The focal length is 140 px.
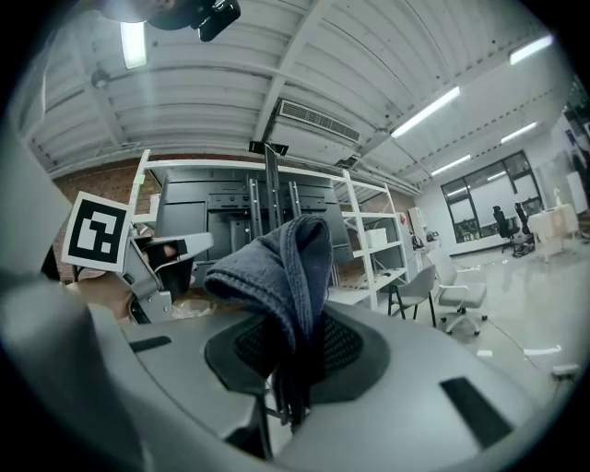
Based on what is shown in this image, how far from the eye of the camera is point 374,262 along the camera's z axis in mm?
2221

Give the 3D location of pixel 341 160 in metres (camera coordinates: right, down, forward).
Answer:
(0.726, -1.231, 2.173)

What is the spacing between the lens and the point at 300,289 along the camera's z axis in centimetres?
7.4

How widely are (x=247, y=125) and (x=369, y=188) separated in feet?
6.18

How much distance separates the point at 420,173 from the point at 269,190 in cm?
451.2

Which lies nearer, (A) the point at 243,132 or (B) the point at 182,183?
(B) the point at 182,183

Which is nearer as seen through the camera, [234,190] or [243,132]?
[234,190]

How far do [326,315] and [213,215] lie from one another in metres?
0.75

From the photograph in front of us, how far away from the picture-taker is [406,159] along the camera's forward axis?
252.7cm

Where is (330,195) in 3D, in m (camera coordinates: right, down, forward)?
(0.237, -0.279, 1.015)

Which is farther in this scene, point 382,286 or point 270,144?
point 382,286

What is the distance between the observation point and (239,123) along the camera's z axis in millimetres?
1492

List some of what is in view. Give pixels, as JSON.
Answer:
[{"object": "cloth", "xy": [285, 267]}]

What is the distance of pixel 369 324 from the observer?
61mm

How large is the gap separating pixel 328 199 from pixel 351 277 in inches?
57.27

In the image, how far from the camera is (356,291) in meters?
1.38

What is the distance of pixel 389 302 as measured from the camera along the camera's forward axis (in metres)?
1.21

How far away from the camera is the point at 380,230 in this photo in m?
1.64
